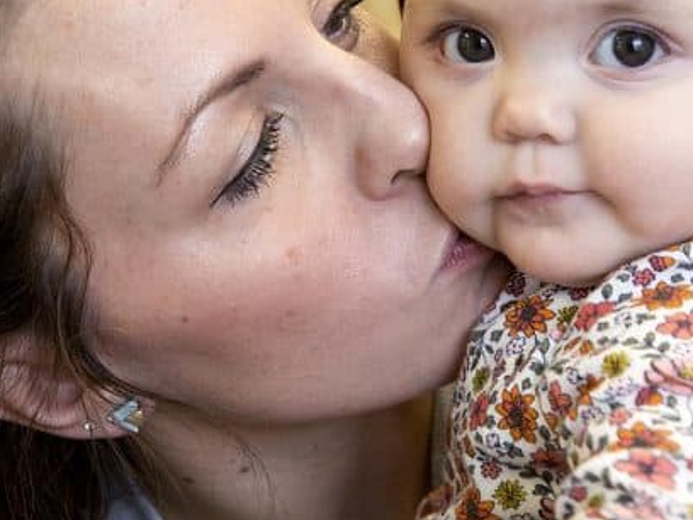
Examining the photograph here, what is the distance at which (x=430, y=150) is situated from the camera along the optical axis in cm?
100

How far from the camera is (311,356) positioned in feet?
3.48

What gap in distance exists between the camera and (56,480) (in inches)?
50.0

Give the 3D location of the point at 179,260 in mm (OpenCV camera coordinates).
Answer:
(-110, 0, 1041)

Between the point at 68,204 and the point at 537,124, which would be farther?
the point at 68,204

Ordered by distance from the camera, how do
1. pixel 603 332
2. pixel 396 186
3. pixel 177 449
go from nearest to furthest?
pixel 603 332
pixel 396 186
pixel 177 449

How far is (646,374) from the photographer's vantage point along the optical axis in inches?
31.6

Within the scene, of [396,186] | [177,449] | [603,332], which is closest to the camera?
[603,332]

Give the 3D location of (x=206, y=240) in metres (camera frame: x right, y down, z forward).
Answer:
(-0.09, -0.01, 1.03)

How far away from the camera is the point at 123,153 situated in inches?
40.0

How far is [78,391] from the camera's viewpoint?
1.14m

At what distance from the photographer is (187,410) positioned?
47.5 inches

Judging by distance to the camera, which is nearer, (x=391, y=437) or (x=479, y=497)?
(x=479, y=497)

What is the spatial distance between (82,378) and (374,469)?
263 millimetres

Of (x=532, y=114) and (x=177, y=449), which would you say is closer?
(x=532, y=114)

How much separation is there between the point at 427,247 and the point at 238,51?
0.58ft

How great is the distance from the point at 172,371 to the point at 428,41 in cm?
30

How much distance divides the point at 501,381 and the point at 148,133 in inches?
10.8

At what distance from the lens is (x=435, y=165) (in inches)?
38.7

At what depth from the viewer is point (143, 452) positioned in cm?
128

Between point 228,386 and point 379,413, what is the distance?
6.6 inches

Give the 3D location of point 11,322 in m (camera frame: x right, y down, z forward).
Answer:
(-0.24, 0.04, 1.11)

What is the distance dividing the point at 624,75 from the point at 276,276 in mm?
275
